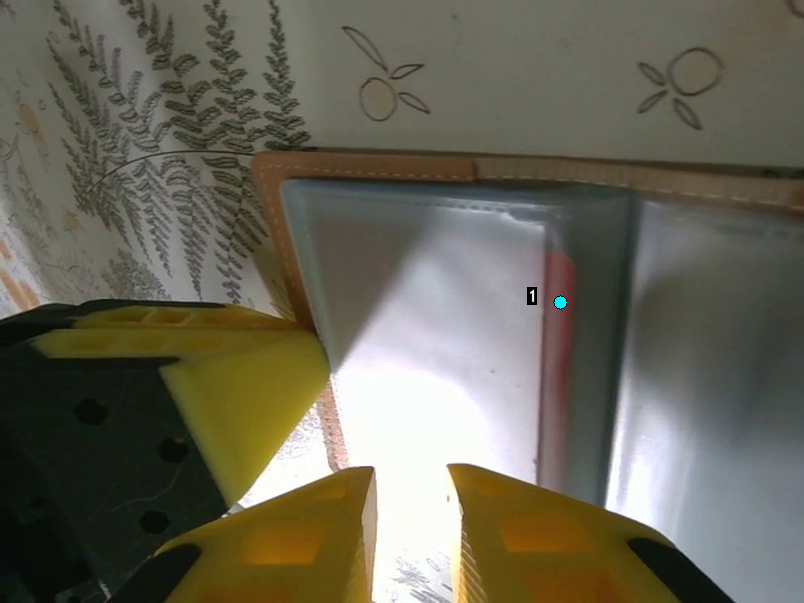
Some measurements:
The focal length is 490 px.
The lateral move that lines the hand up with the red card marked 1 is one inch to the right.
